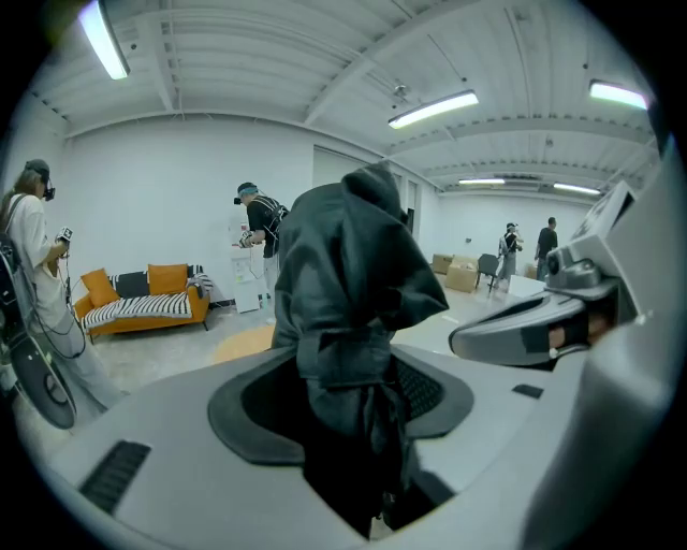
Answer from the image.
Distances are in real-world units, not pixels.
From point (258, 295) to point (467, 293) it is 360.5 cm.
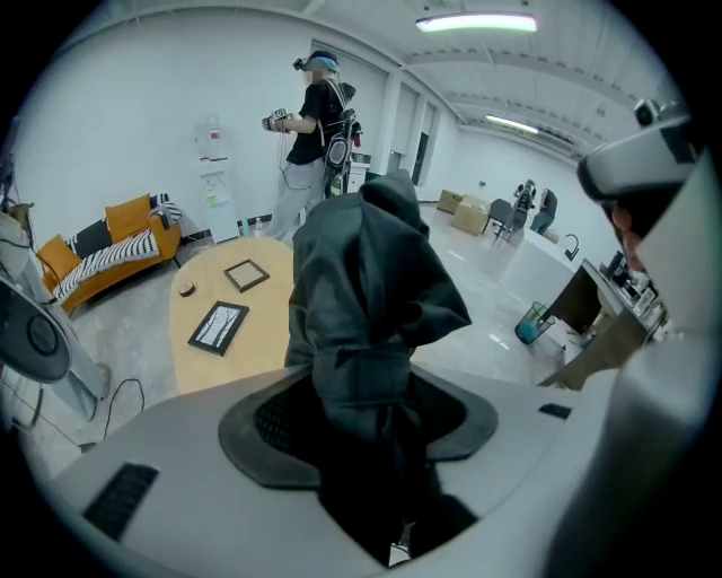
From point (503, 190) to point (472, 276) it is 422.9 cm.
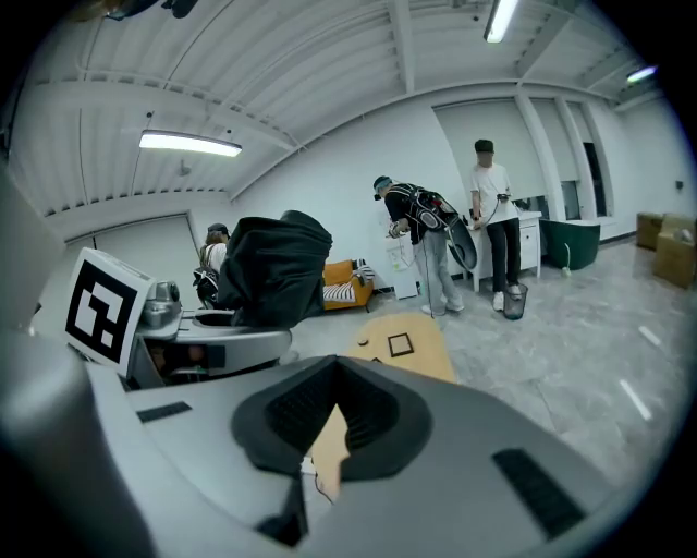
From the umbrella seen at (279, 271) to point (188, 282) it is 328.4 cm.
